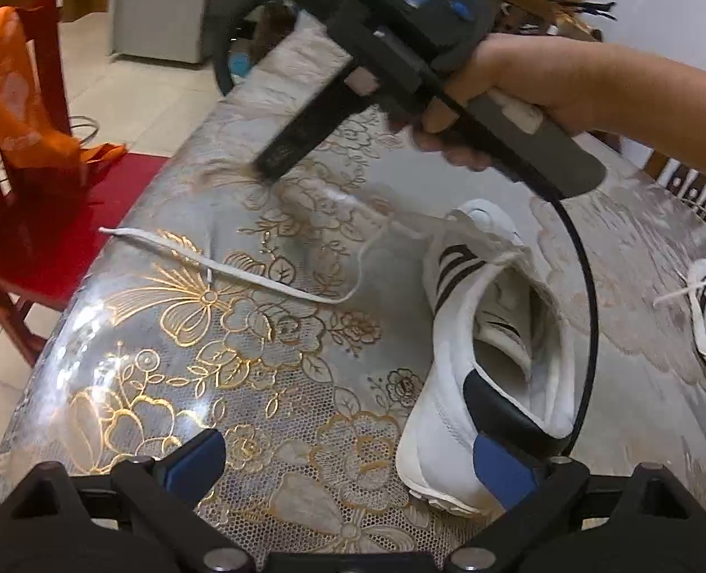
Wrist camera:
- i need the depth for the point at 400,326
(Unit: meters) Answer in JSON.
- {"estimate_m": 0.264}
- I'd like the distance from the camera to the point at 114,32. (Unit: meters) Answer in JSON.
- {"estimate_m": 1.578}
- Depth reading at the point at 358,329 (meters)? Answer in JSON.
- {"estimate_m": 0.253}
